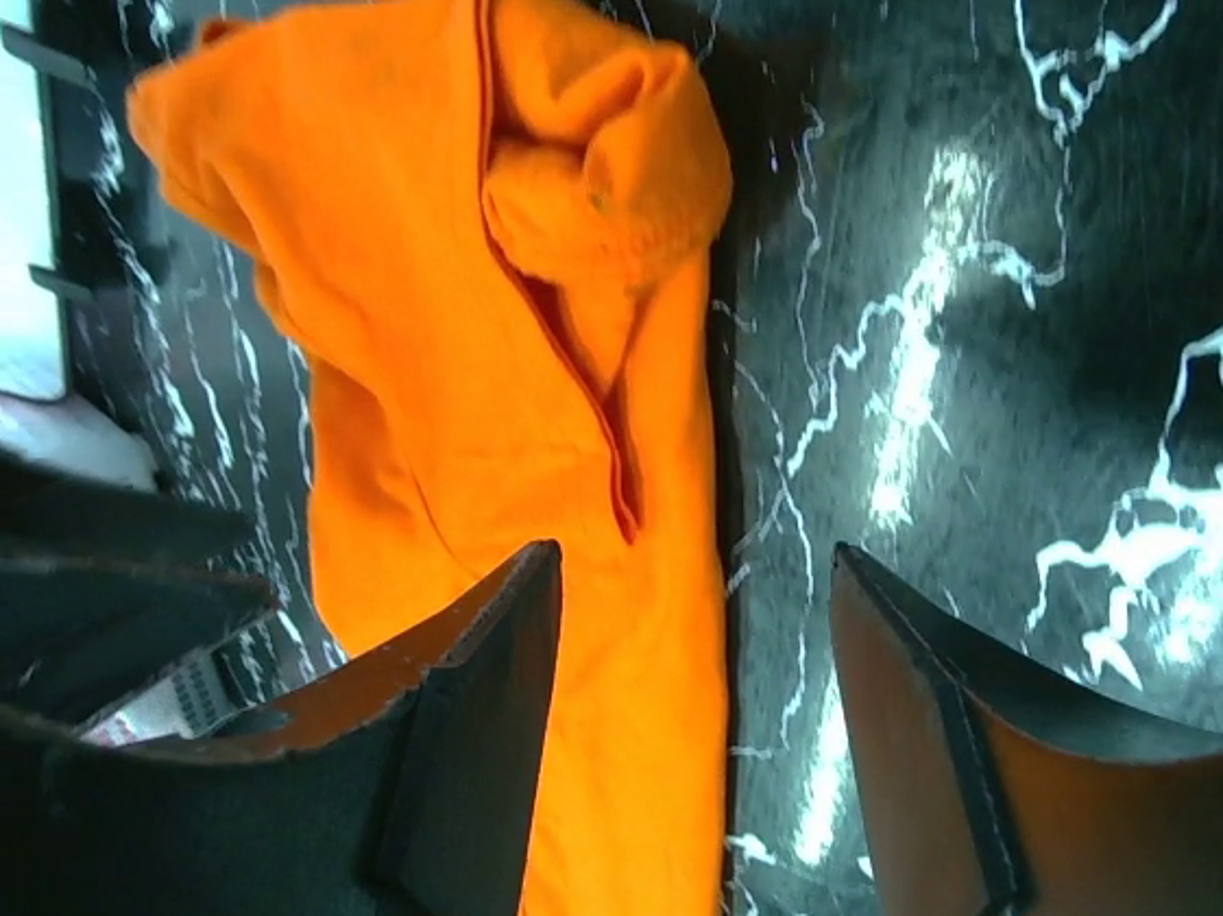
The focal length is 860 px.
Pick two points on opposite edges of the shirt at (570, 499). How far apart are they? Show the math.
Actual size ≈ 29.1 cm
Endpoints: (375, 0), (721, 883)
Apparent size = √((721 - 375)² + (883 - 0)²) = 948 px
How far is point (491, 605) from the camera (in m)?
0.111
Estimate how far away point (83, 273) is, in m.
0.451
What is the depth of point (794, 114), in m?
0.175
